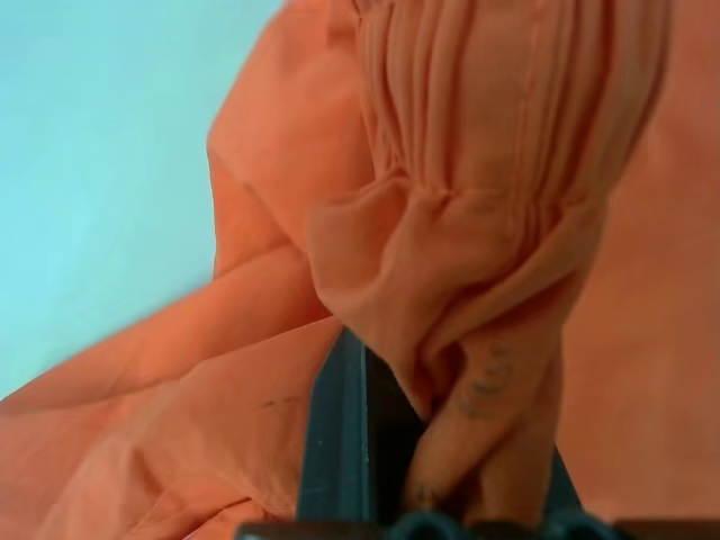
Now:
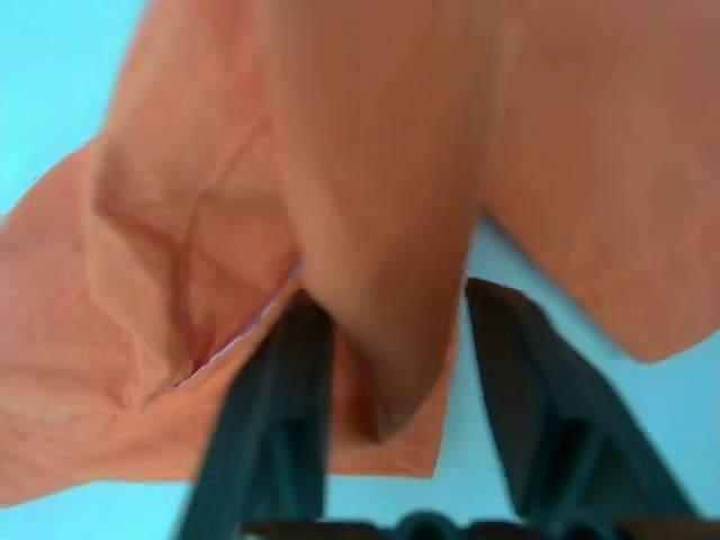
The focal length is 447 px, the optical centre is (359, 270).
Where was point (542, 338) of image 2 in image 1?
on the gripper
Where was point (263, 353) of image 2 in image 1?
on the gripper
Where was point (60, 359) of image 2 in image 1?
out of view
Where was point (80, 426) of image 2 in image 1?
out of view
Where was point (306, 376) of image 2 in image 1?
on the gripper
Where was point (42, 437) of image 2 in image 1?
out of view
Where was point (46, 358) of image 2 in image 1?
out of view
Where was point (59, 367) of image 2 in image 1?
out of view
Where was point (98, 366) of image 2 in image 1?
out of view
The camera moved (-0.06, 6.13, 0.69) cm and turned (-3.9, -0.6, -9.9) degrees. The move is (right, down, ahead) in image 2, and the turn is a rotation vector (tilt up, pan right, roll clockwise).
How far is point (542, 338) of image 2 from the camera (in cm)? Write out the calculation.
Same point in image 1: it moves with the camera, so can't triangulate
Depth ~ 7.5 cm
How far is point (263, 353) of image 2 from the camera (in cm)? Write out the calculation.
Same point in image 1: it moves with the camera, so can't triangulate
Depth ~ 7.2 cm
